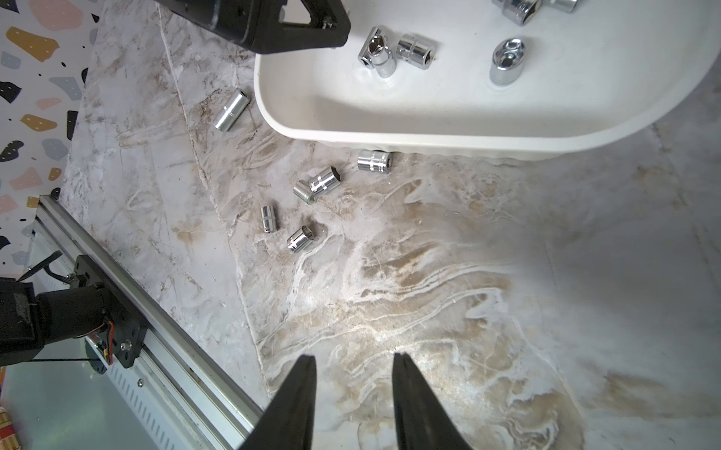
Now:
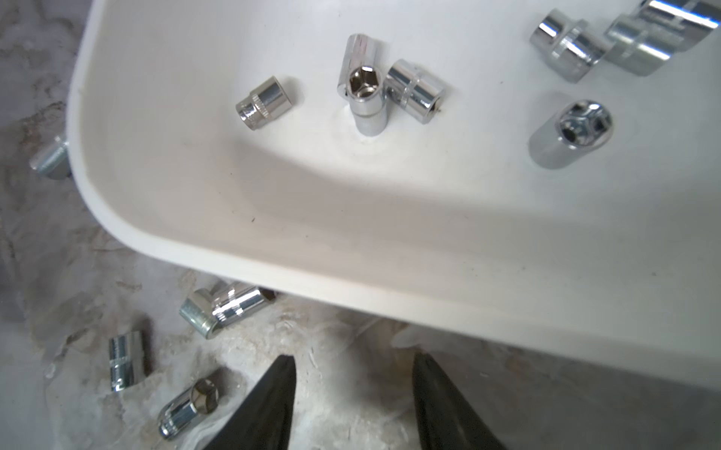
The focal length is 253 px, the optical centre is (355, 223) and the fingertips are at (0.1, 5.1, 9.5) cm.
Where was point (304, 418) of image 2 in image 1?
[357, 244]
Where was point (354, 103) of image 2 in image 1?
[373, 58]
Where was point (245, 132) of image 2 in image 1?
[319, 91]
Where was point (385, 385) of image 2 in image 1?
[400, 223]
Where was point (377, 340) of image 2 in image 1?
[396, 200]
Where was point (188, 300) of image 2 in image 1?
[297, 186]
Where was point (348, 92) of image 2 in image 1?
[369, 53]
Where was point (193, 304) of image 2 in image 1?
[300, 187]
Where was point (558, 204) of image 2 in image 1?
[506, 107]
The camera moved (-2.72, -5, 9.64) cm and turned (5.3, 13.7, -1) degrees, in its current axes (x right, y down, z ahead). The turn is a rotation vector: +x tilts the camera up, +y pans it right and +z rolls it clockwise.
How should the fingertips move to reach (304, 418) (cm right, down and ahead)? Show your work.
In image 1: (357, 244)
Lens distortion: small
With the camera's turn undone = (357, 244) rotated by (-5.3, -13.7, 1) degrees = (294, 268)
Disparity in y = 268 - 418 = -150 px
Pixels from centre = 268 - 223 = 45 px
Depth = (focal length × move down - pixels from centre × move ahead) / disparity = (253 × (-5) - 45 × 9.64) / (-150) = (-1265 - 433.8) / (-150) = -1698.8 / (-150) = 11.3 cm
Right of the camera ≈ -2.3 cm
Down from the camera ≈ 8.1 cm
Offset = (right, down, depth) - fingertips = (-2.3, 8.1, 11.3) - (0.1, 5.1, 9.5) = (-2.4, 3.0, 1.8) cm
Would the fingertips close on that exact spot? no
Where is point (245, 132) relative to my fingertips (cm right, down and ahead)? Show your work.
In image 1: (319, 91)
Lens distortion: small, but non-square pixels can throw off triangulation
Depth by eye ≈ 13.8 cm
Right of the camera ≈ -6.0 cm
Down from the camera ≈ -4.6 cm
Offset = (right, down, depth) - fingertips = (-6.0, -4.6, 13.8) - (0.1, 5.1, 9.5) = (-6.1, -9.7, 4.3) cm
Would the fingertips close on that exact spot? no
